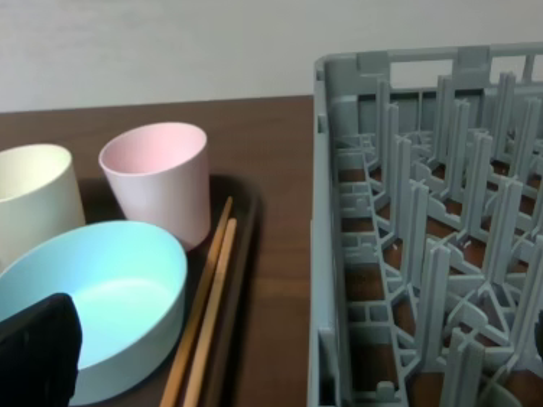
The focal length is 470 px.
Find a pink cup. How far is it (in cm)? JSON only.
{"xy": [153, 158], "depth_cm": 37.6}
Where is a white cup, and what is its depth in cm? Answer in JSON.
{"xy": [25, 220], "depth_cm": 30.8}
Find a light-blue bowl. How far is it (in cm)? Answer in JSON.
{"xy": [114, 263], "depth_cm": 33.5}
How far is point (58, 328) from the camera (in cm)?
8.9
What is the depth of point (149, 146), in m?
0.373
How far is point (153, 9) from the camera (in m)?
0.578
